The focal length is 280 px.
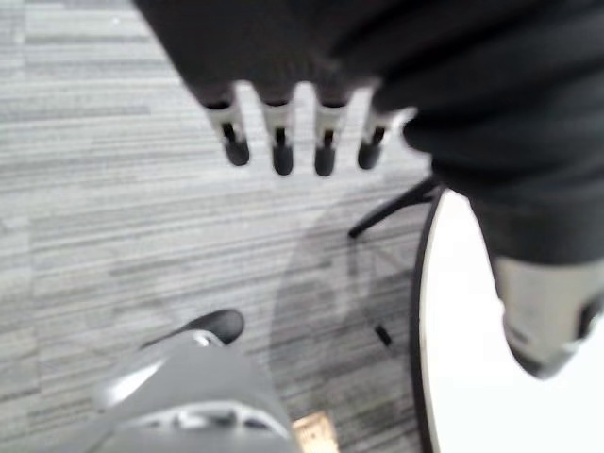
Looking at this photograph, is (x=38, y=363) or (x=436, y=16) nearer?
(x=436, y=16)

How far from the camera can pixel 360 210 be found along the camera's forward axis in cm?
67.4

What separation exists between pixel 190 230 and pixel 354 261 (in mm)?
352

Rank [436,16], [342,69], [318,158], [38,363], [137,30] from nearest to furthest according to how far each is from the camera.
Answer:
[436,16] → [342,69] → [318,158] → [38,363] → [137,30]

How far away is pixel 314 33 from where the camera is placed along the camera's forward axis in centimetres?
5.9

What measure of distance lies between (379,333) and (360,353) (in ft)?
0.20

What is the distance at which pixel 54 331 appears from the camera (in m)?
0.48

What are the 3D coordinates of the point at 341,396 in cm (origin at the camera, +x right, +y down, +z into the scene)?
(5.9, 31.1, 54.7)

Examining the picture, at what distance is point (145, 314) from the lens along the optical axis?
0.51 metres

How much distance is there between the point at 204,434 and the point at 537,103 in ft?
0.54

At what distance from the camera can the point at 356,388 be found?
558 millimetres

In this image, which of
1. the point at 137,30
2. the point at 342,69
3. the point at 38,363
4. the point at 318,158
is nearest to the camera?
the point at 342,69

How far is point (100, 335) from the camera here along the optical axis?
19.31 inches

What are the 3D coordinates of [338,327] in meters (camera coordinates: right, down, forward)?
(0.057, 0.191, 0.584)

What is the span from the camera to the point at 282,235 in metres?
0.61

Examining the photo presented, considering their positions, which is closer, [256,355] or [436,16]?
[436,16]

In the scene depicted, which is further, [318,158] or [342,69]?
[318,158]

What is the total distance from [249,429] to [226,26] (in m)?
0.17

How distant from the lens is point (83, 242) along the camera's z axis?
0.52 metres

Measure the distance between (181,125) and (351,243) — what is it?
17.87 inches

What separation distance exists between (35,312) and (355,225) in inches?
24.33

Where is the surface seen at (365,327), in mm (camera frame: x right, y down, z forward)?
(116, 194, 598)

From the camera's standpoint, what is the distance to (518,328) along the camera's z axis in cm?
10.5
